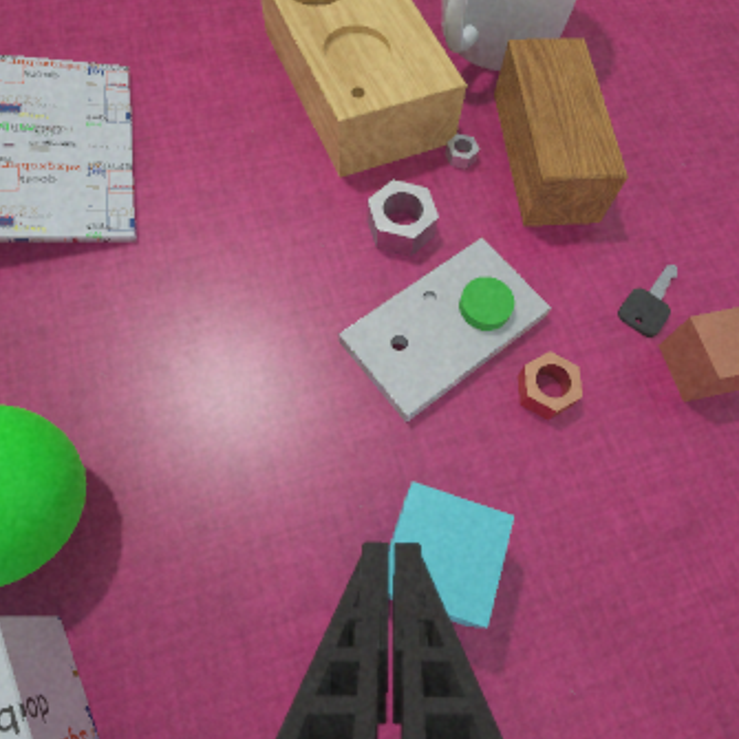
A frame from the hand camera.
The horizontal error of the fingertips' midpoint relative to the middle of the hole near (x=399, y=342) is 4.3 inches.
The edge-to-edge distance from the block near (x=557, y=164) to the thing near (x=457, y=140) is 0.7 inches.
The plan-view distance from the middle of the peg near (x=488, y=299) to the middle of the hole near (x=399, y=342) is 1.8 inches.
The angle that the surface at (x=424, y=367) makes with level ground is 0°.
